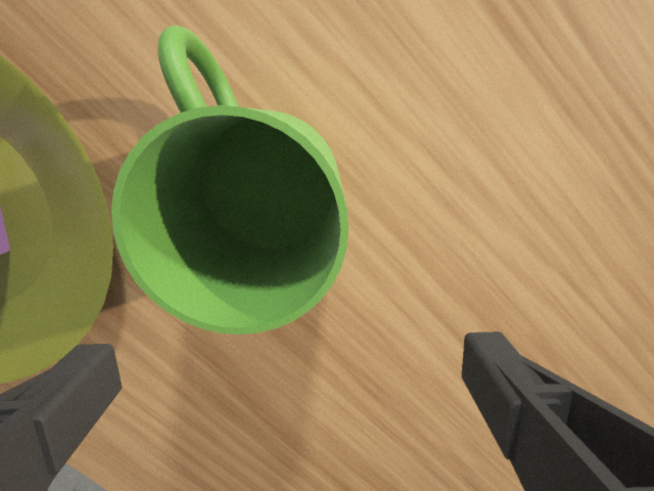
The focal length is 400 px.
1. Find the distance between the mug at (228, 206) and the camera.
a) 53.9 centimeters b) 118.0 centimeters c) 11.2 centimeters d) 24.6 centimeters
d
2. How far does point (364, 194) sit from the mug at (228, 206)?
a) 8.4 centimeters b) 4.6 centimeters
a
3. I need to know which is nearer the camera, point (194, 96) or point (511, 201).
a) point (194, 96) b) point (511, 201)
a
